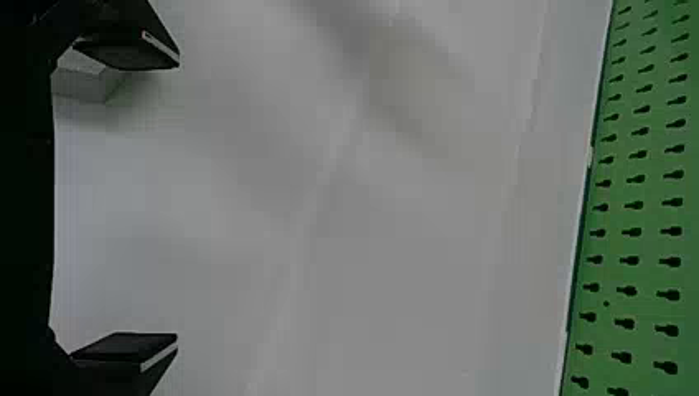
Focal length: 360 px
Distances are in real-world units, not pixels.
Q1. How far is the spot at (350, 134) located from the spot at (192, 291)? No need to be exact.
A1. 22 centimeters.

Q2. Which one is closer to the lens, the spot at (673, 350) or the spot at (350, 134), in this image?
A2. The spot at (350, 134).

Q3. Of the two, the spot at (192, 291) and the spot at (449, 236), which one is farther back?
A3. The spot at (449, 236).

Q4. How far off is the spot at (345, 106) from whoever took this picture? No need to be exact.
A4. 39 centimeters.

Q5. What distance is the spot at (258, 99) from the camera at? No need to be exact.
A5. 34 centimeters.

